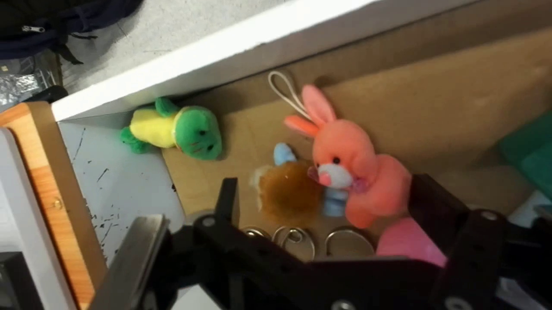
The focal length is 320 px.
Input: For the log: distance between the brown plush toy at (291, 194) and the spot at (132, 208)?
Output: 12.4cm
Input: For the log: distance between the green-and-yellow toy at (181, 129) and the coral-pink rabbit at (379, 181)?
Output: 12.9cm
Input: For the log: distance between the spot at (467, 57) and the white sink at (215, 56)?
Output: 12.1cm
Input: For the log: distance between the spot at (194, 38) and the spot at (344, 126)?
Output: 72.6cm
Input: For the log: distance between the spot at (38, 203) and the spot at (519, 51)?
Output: 28.7cm
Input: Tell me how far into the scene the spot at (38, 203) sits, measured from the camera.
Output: 20.9cm
